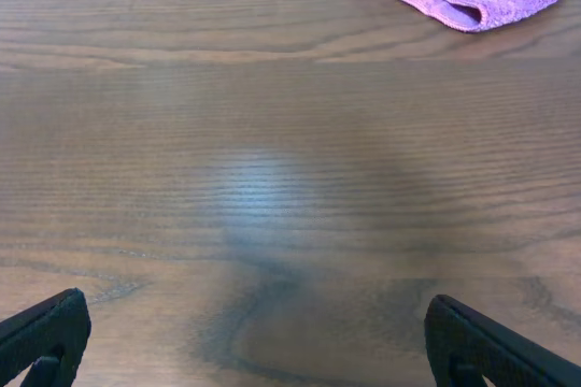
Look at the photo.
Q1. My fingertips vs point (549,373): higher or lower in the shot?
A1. Higher

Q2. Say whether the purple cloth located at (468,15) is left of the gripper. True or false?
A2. False

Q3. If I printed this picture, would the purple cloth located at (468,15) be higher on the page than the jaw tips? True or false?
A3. True

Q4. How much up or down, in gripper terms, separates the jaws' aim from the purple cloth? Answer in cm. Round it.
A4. 9cm up

